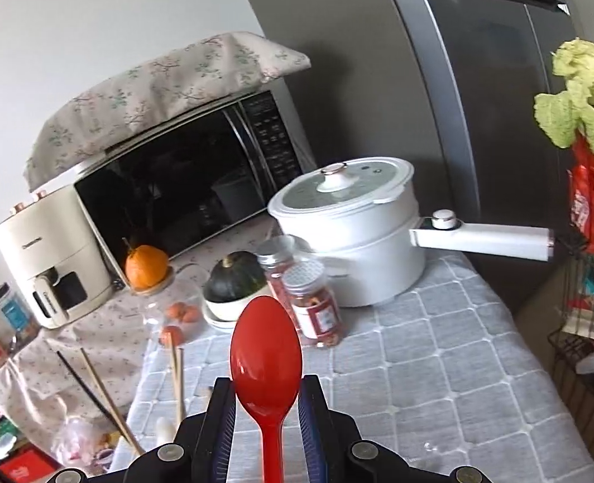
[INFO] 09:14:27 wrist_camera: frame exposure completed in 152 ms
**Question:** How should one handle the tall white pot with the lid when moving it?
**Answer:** Grip it firmly by its long handle while supporting the opposite side, and keep it level so that the lid does not slip off.

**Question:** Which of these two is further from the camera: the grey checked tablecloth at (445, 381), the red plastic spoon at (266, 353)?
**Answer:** grey checked tablecloth

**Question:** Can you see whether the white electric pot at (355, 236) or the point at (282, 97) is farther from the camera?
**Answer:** point at (282, 97)

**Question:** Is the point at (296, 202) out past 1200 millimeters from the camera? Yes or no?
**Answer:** No

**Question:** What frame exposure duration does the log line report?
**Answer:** 152 ms

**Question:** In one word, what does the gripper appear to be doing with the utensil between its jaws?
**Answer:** Holding

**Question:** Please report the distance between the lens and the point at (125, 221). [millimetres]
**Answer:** 610

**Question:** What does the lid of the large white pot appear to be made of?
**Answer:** It appears to be made mostly of clear glass with a pale rim.

